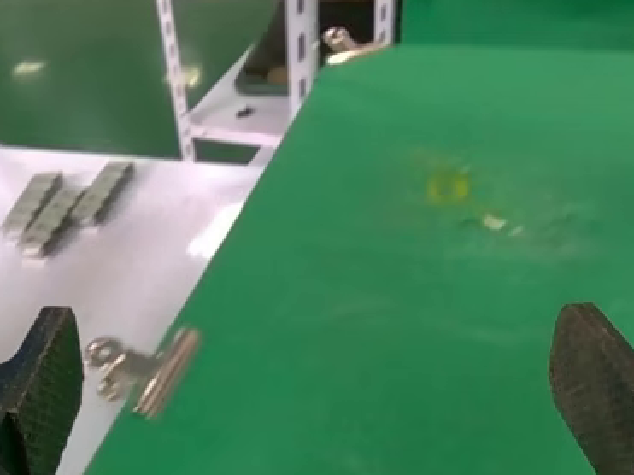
Is the surface at (366, 243) nearer to the point the photo was taken from than the surface at (86, 234)? True or false? True
How far away does the surface at (11, 291) sit from the point where this was shot in m? Tell me briefly. 0.685 metres or so.
which of the surface at (255, 298) and the surface at (416, 178) does the camera see from farther away
Answer in a sentence. I'd go with the surface at (416, 178).
